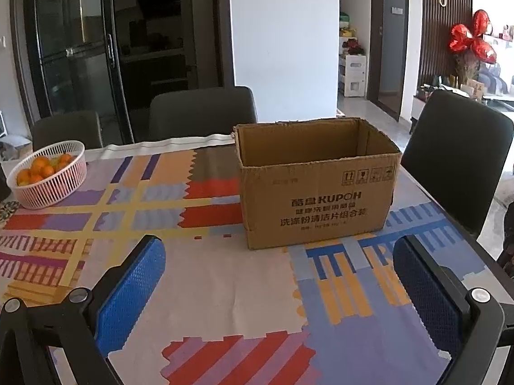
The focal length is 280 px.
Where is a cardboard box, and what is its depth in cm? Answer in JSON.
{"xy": [318, 186], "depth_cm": 36.5}
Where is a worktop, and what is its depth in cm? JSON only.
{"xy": [236, 297], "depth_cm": 33.4}
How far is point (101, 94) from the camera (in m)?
1.50
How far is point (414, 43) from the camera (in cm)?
231.8
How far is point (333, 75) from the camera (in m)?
1.54
